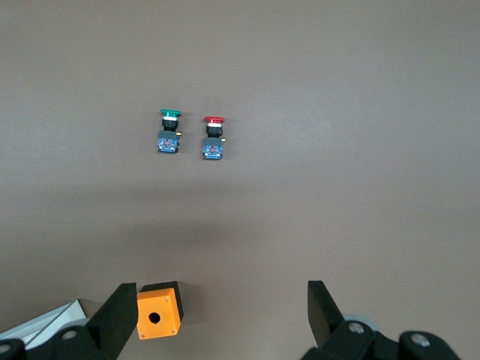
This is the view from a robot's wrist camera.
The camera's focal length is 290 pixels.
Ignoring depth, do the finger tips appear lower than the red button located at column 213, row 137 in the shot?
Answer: Yes.
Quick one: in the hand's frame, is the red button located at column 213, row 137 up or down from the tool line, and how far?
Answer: Up by 96 mm.
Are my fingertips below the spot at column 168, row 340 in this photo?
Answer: No.
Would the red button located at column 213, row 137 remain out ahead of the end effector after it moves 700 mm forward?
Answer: No.
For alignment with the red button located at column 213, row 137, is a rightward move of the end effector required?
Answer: No.
